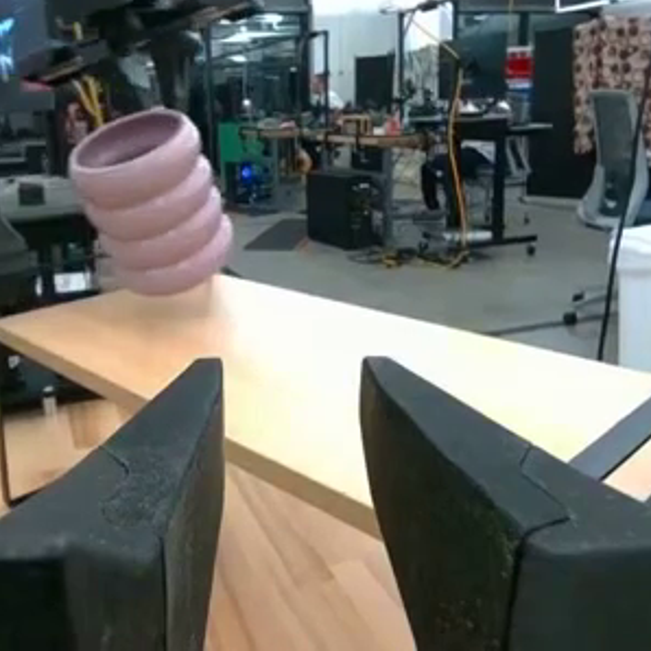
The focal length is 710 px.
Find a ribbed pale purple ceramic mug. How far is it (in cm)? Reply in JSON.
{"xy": [138, 169], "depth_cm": 43.8}
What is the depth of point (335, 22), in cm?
526.7
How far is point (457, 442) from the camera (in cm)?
7.5
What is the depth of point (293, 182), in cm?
546.8
